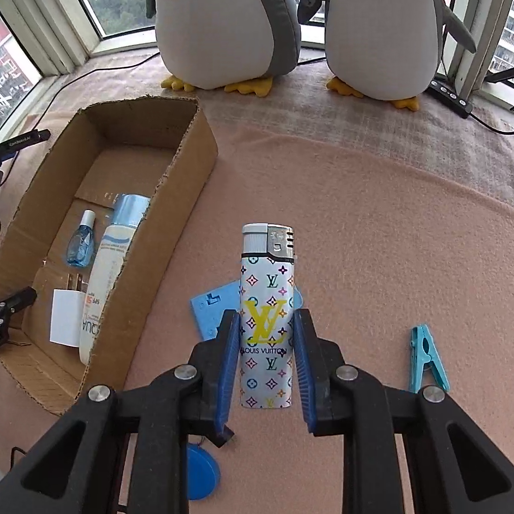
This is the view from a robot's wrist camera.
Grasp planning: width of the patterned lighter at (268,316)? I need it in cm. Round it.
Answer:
2 cm
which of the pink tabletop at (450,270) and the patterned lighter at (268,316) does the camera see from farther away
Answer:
The pink tabletop
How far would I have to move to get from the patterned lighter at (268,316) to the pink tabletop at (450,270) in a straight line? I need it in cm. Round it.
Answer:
17 cm
